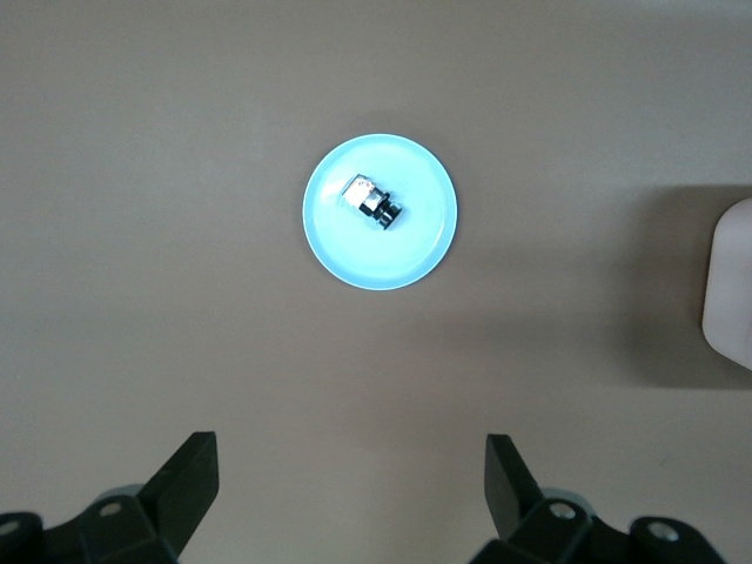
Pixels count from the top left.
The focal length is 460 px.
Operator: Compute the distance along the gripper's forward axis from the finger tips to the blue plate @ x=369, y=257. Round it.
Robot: 41 centimetres.
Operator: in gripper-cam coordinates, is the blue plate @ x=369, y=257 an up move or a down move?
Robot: Up.
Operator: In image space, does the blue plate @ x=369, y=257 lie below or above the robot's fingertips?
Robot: Above.
